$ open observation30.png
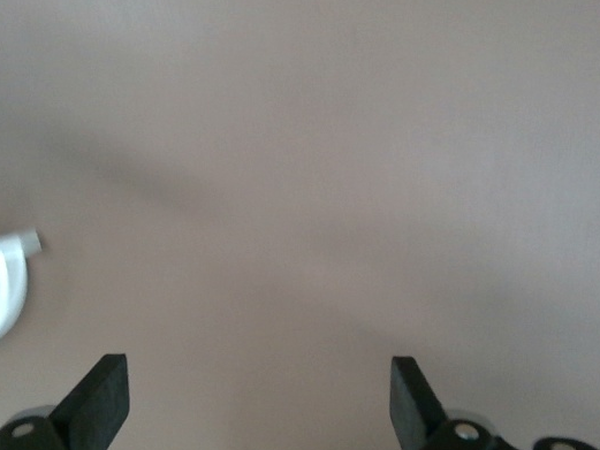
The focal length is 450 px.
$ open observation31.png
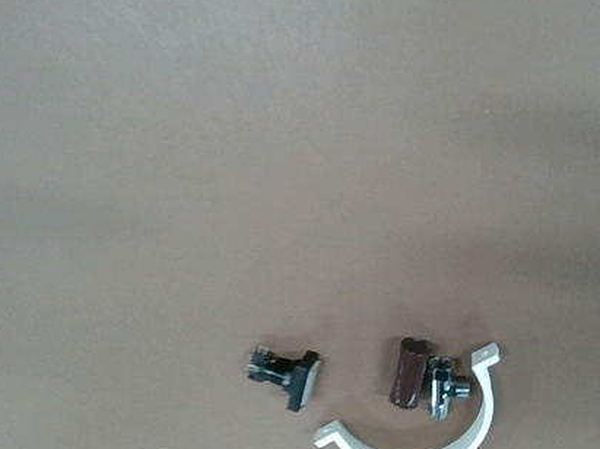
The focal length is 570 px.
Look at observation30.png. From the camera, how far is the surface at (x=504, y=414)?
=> 418 mm
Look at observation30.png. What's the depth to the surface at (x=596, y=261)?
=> 384 mm
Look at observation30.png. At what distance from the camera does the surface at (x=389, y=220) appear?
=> 371 mm
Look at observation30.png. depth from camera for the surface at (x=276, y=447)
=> 420 mm
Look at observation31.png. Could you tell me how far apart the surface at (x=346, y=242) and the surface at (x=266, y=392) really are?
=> 176 mm
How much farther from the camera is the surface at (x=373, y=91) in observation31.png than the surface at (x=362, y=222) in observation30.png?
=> 86 mm
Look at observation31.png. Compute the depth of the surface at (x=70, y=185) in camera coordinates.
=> 525 mm
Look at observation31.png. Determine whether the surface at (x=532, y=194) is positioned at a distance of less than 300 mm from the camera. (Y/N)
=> N
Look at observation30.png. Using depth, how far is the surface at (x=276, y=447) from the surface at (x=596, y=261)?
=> 328 mm
